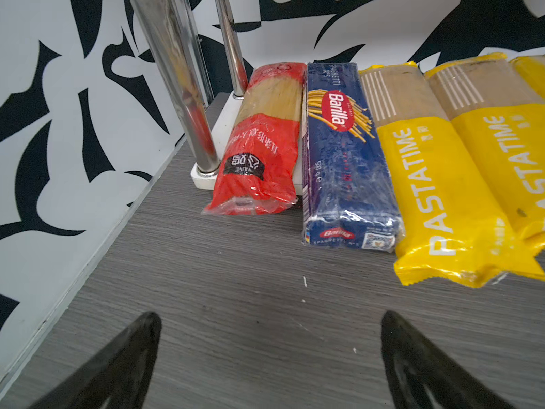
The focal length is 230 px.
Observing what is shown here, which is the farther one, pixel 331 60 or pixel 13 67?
pixel 331 60

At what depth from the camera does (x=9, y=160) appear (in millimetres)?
237

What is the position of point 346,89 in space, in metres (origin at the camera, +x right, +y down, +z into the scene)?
(0.088, -0.131, 0.276)

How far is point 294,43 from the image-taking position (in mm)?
447

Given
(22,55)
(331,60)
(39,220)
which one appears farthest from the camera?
(331,60)

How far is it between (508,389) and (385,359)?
167 millimetres

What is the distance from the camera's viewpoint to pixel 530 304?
0.22 metres

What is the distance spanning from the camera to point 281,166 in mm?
222

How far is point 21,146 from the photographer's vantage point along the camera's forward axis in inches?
9.63

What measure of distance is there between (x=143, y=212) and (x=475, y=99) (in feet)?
1.39

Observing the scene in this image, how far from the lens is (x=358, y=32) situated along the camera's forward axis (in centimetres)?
41.6

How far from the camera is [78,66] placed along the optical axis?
28.9 cm

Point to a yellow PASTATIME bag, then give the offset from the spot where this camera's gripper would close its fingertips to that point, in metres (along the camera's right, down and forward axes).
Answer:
[434,197], offset (0.125, -0.053, 0.081)

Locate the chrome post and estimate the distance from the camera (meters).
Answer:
[187, 105], 0.201 meters

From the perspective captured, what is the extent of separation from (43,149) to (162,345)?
0.852 feet

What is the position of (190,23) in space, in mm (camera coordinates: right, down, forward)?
(-167, -344, 447)

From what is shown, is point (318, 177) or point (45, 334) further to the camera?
point (45, 334)

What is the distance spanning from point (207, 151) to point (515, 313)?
1.047 feet

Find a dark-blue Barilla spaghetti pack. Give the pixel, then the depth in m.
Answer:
[346, 166], 0.186 m

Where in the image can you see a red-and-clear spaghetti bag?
(261, 159)

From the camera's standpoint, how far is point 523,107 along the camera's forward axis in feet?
0.77
